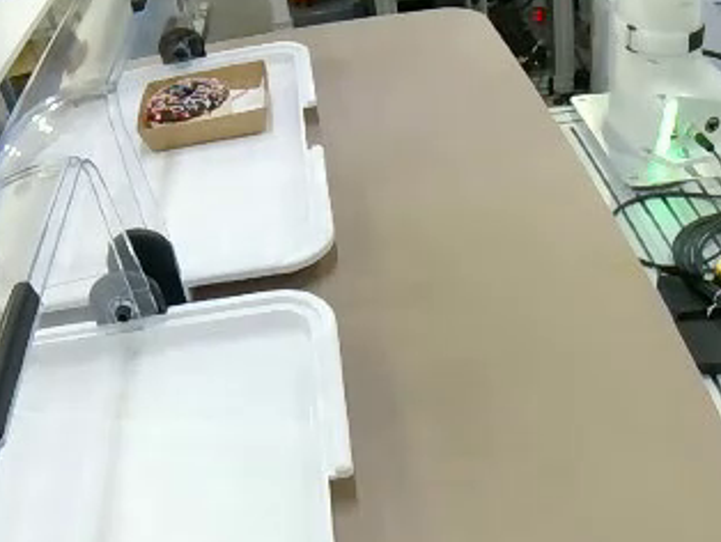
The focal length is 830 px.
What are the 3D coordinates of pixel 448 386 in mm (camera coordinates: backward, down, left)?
(-567, 79, -61)

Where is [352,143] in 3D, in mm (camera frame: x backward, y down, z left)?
(-841, -130, 7)

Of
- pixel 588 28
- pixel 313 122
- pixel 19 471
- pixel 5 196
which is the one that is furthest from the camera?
pixel 588 28

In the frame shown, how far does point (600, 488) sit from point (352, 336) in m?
0.22

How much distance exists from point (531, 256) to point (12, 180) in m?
0.40

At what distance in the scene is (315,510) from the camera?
1.605ft

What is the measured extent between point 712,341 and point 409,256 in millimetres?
317

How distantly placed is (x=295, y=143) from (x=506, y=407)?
397 millimetres

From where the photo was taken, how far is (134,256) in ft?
1.92

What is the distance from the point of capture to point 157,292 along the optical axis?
0.61m

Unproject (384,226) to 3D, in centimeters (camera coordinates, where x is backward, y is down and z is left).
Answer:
(-72.4, -3.9, -2.1)

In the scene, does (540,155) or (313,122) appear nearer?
(540,155)

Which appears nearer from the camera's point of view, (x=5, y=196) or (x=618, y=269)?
(x=5, y=196)

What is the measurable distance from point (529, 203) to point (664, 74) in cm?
36.0

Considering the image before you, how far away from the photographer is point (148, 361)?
605 mm

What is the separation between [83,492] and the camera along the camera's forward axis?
1.688 ft

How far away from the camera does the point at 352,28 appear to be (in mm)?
1085

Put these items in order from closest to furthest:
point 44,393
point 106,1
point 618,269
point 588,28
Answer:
point 44,393
point 618,269
point 106,1
point 588,28

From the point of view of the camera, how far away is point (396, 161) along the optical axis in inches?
31.73

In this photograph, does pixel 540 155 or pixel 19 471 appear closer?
pixel 19 471

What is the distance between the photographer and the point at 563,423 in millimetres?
531

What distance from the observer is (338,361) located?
0.56 meters

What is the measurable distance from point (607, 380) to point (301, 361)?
0.22m
